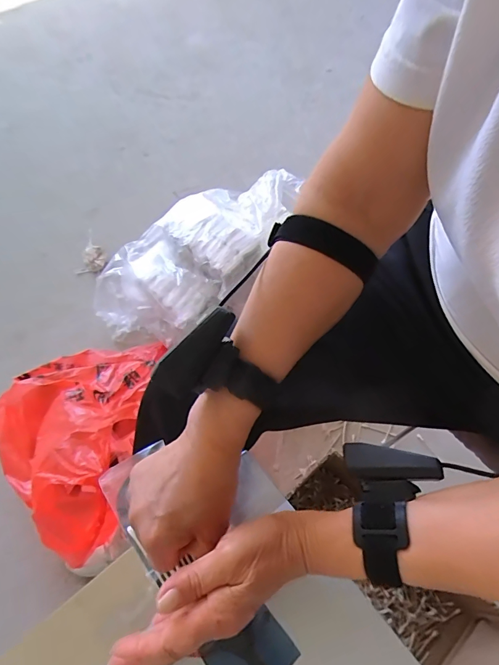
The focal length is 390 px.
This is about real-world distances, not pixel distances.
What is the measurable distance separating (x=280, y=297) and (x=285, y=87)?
4.613 feet

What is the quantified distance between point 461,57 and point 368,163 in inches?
2.82

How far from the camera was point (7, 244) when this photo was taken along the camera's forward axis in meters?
1.135

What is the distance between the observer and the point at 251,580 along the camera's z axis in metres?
0.248

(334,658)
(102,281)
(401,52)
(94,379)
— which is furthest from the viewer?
(102,281)

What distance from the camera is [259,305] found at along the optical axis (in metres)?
0.284

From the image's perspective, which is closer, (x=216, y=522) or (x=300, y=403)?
(x=216, y=522)

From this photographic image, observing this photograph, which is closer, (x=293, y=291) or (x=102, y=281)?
(x=293, y=291)

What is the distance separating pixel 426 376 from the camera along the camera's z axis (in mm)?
369

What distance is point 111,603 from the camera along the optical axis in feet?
1.020

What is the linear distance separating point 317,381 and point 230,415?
0.124 meters

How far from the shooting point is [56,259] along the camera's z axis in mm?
1104

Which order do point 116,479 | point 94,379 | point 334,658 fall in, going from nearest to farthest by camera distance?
point 334,658 < point 116,479 < point 94,379

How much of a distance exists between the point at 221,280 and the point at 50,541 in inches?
20.40

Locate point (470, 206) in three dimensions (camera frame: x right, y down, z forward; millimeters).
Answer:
(113, -64, 196)

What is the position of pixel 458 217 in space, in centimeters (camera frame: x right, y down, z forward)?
(11.3, -6.2, 20.9)

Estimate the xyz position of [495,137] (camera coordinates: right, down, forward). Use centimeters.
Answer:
(11.1, -8.8, 17.4)

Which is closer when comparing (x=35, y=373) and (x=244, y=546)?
(x=244, y=546)

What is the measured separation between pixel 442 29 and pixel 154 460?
0.322m

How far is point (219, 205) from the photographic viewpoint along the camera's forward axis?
32.43 inches

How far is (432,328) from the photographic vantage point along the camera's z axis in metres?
0.363

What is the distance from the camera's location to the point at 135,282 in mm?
811

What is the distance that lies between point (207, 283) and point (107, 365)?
0.278 m
